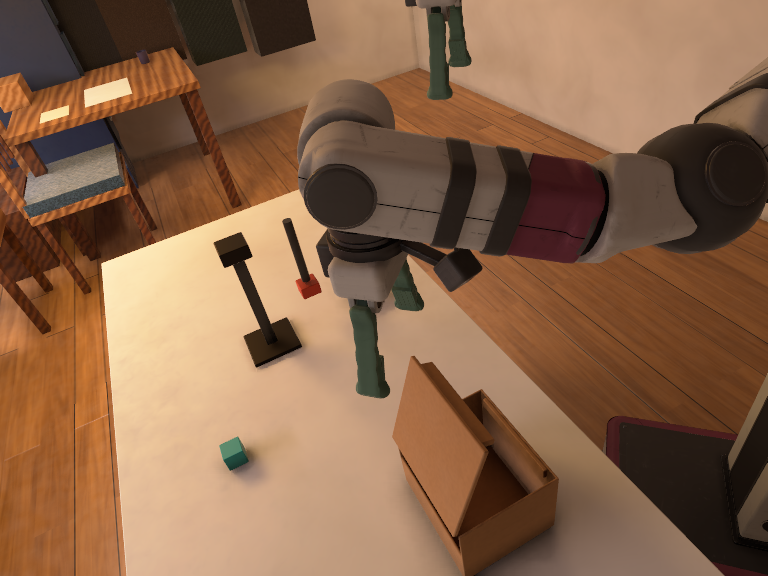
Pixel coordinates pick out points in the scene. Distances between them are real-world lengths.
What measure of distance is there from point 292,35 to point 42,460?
3.043m

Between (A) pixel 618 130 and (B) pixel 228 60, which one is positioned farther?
(B) pixel 228 60

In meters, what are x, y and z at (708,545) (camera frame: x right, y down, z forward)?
(0.716, 0.568, 1.149)

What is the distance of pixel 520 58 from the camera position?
3.355m

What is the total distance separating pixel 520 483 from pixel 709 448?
0.910 m

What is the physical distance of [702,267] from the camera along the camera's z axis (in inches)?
84.79

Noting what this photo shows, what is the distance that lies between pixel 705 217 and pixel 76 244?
3.314m

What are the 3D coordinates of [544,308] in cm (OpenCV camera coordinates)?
(65.3, 8.3, 212.0)

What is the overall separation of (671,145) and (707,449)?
1.270 metres

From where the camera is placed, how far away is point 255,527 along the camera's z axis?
705 millimetres

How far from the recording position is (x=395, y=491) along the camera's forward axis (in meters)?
0.712

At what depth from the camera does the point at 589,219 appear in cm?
31.5

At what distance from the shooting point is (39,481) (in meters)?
1.867

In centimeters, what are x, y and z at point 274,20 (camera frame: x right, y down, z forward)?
(-75.0, -183.3, 357.1)

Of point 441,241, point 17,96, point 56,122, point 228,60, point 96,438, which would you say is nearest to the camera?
point 441,241

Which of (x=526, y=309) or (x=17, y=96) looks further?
(x=17, y=96)

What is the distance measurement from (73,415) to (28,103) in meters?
1.839

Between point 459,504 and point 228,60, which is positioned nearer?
point 459,504

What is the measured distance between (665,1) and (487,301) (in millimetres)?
1569

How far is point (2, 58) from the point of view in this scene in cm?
294.2

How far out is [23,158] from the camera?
8.434ft

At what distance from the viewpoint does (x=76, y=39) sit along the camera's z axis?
123.97 inches

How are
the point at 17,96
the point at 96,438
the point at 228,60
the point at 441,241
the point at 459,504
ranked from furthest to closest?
the point at 228,60 > the point at 17,96 > the point at 96,438 > the point at 459,504 > the point at 441,241
